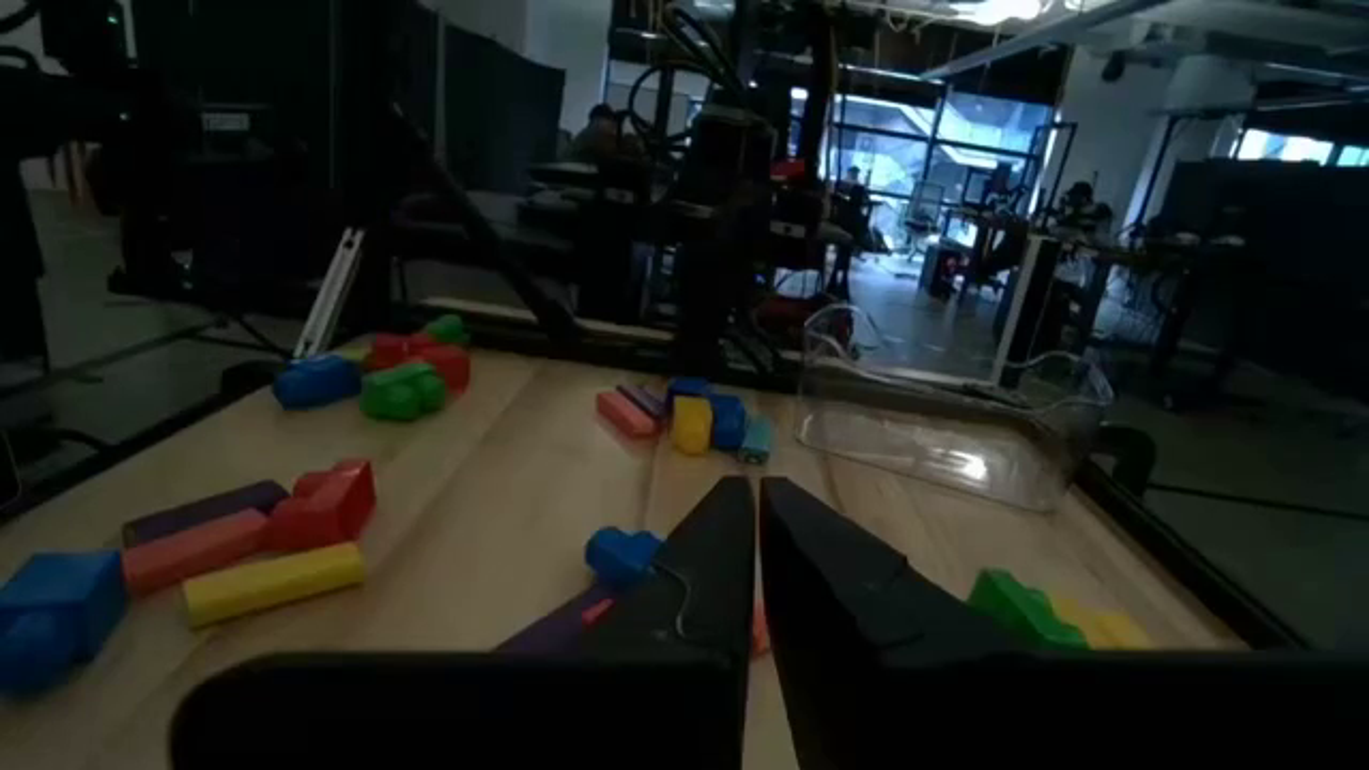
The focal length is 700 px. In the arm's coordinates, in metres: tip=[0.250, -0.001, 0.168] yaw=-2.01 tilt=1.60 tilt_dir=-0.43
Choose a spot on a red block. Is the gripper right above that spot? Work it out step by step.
Red block: at (321, 520)
Going straight down, the gripper lands: below the image
Offset right in the image ≈ -0.188 m
Offset up in the image ≈ 0.228 m
Image right, in the arm's axes = (cos(yaw), sin(yaw)) = (cos(-2.01), sin(-2.01)) = (-0.425, -0.905)
Image up, in the arm's axes = (-sin(yaw), cos(yaw)) = (0.905, -0.425)
Move = offset right · image right + offset up · image up = -0.188 · (-0.425, -0.905) + 0.228 · (0.905, -0.425) = (0.286, 0.073) m
Target = tip + move = (0.250, -0.001) + (0.286, 0.073) = (0.536, 0.072) m
Length of the move = √(0.286² + 0.073²) = 0.295 m
Lined up (within 0.02 m)? 0.295 ≥ 0.02, so no
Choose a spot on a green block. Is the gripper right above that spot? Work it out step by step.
Green block: at (1014, 602)
Going straight down, the gripper lands: below the image
Offset right in the image ≈ 0.191 m
Offset up in the image ≈ 0.229 m
Image right, in the arm's axes = (cos(yaw), sin(yaw)) = (cos(-2.01), sin(-2.01)) = (-0.425, -0.905)
Image up, in the arm's axes = (-sin(yaw), cos(yaw)) = (0.905, -0.425)
Move = offset right · image right + offset up · image up = 0.191 · (-0.425, -0.905) + 0.229 · (0.905, -0.425) = (0.126, -0.270) m
Target = tip + move = (0.250, -0.001) + (0.126, -0.270) = (0.376, -0.271) m
Length of the move = √(0.126² + (-0.270)²) = 0.298 m
Lined up (within 0.02 m)? 0.298 ≥ 0.02, so no
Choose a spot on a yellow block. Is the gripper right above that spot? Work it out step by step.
Yellow block: at (253, 587)
Going straight down, the gripper lands: below the image
Offset right in the image ≈ -0.199 m
Offset up in the image ≈ 0.183 m
Image right, in the arm's axes = (cos(yaw), sin(yaw)) = (cos(-2.01), sin(-2.01)) = (-0.425, -0.905)
Image up, in the arm's axes = (-sin(yaw), cos(yaw)) = (0.905, -0.425)
Move = offset right · image right + offset up · image up = -0.199 · (-0.425, -0.905) + 0.183 · (0.905, -0.425) = (0.250, 0.102) m
Target = tip + move = (0.250, -0.001) + (0.250, 0.102) = (0.500, 0.101) m
Length of the move = √(0.250² + 0.102²) = 0.270 m
Lined up (within 0.02 m)? 0.270 ≥ 0.02, so no
